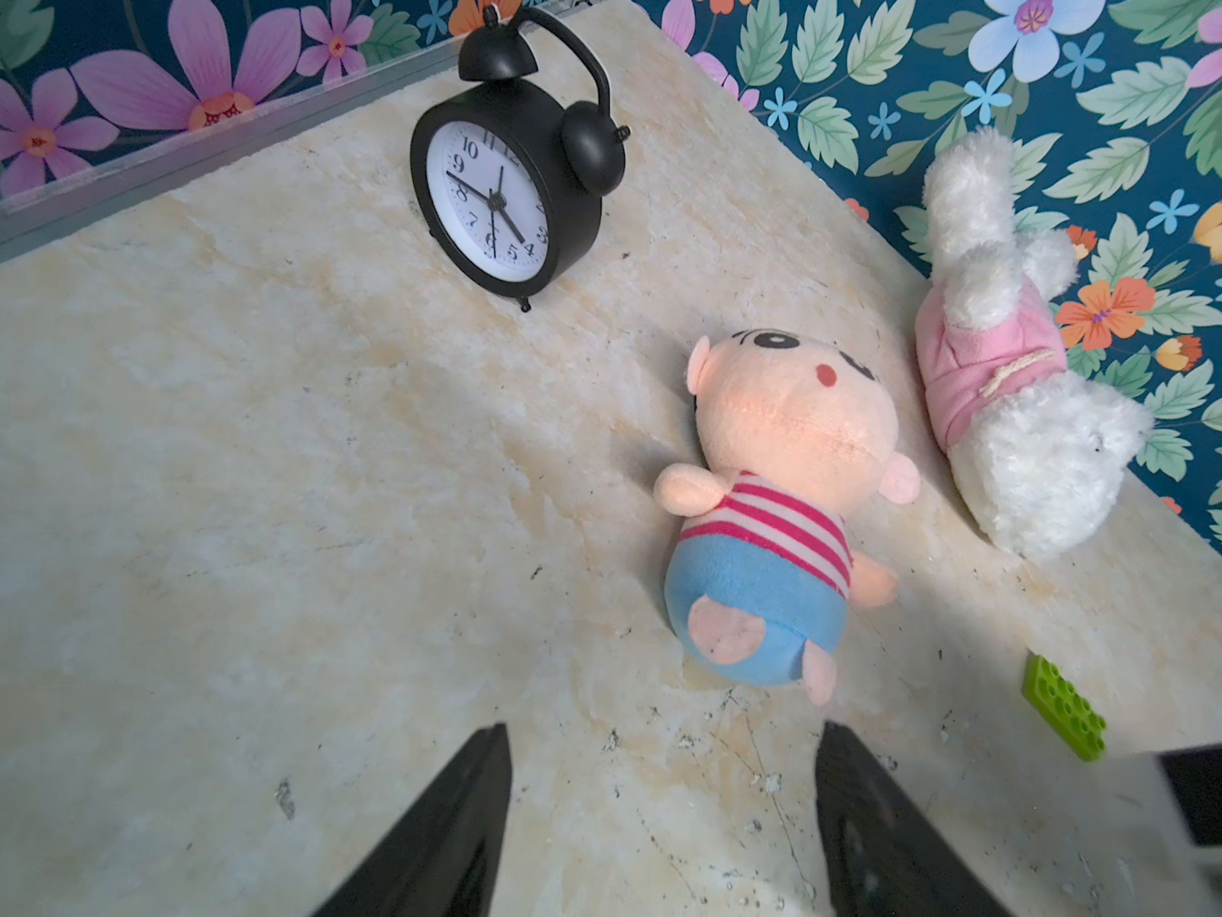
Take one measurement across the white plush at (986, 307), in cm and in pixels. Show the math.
Real span ≈ 27.9 cm
Endpoints: (926, 178), (1092, 533)
Apparent span = √((1092 − 926)² + (533 − 178)²) = 392 px
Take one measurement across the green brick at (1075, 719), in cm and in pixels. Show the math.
Real span ≈ 7.5 cm
Endpoints: (1026, 666), (1104, 751)
Apparent span = √((1104 − 1026)² + (751 − 666)²) = 115 px
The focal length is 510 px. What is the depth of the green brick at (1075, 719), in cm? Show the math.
Distance = focal length × real span ÷ apparent span = 510 × 7.5 ÷ 115 = 33.3 cm
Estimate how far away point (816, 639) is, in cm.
21.7
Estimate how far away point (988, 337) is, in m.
0.362
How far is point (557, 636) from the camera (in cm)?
23.2
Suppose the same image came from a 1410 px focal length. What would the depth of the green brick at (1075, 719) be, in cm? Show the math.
Distance = focal length × real span ÷ apparent span = 1410 × 7.5 ÷ 115 = 92.0 cm
